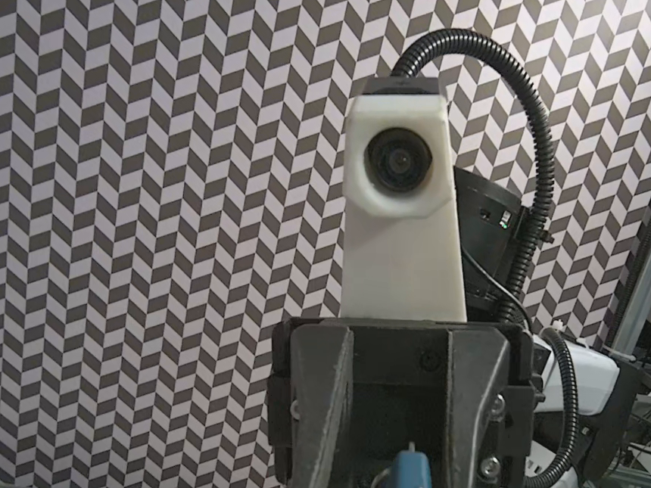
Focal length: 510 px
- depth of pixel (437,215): 17.5 cm
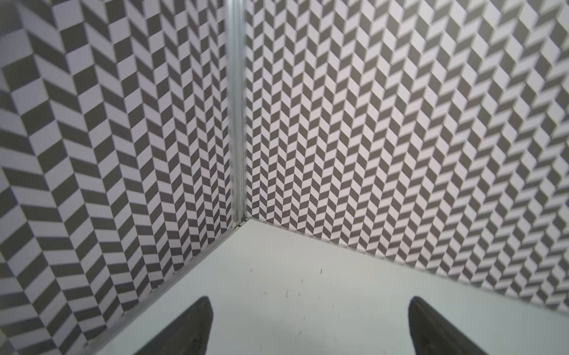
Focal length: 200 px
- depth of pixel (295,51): 42.8 cm
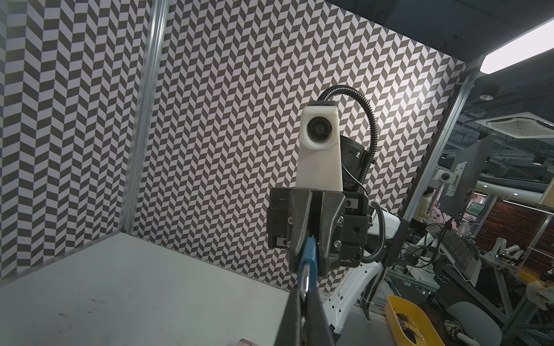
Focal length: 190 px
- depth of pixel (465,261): 61.7 cm
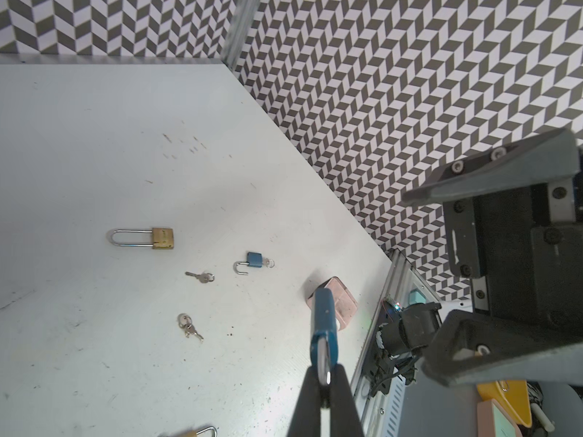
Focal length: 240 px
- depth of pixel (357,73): 60.5 cm
